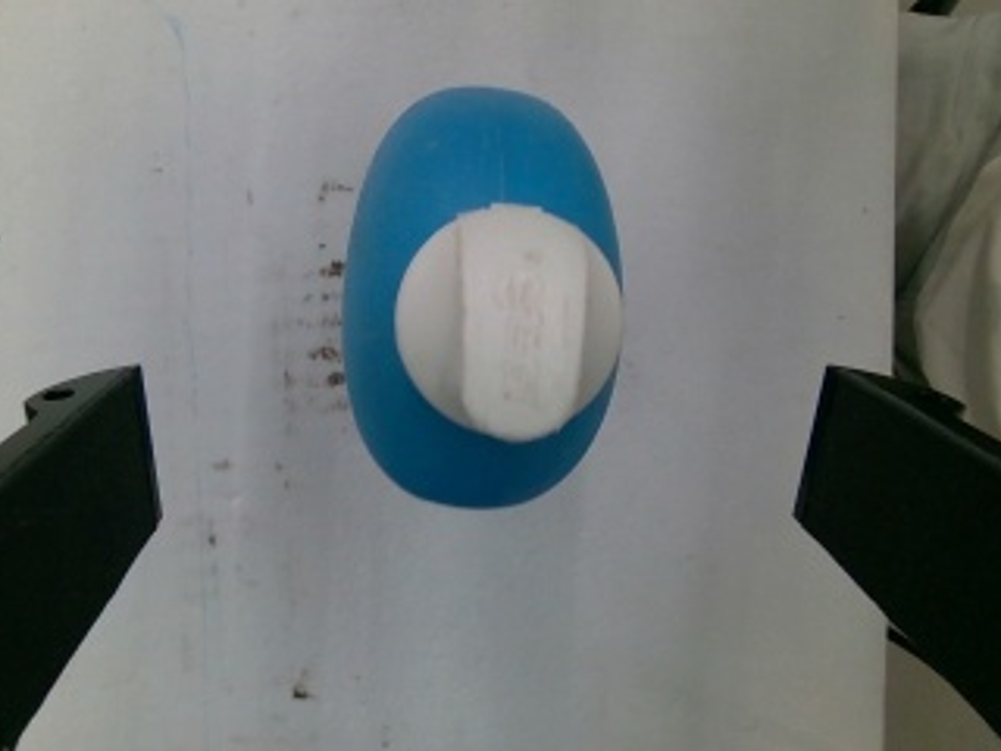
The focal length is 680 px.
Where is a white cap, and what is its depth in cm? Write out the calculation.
Location: (511, 301)
Edges: (408, 270), (609, 371)
Size in the image = √((609 − 408)² + (371 − 270)²) = 225 px
True size ≈ 3.2 cm
Distance = focal length × true size ÷ size in the image = 680 × 3.2 ÷ 225 = 9.7 cm
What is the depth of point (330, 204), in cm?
28.2
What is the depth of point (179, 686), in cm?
28.7
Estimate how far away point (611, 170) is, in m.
0.286
